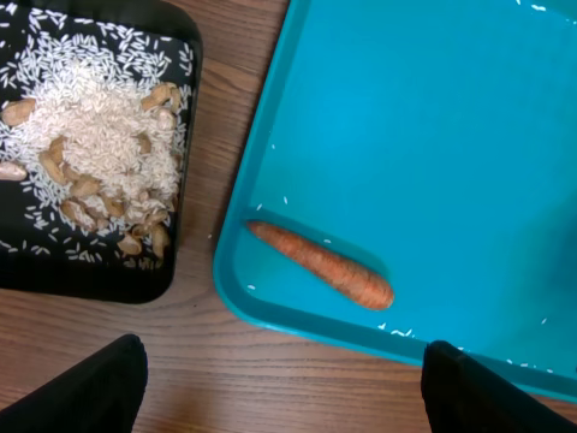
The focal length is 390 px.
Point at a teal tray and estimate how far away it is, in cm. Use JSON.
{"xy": [457, 150], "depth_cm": 29.6}
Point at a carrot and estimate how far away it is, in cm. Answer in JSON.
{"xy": [361, 284], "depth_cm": 28.7}
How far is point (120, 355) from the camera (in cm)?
8.5
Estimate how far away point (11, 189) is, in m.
0.269
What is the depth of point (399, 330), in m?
0.324
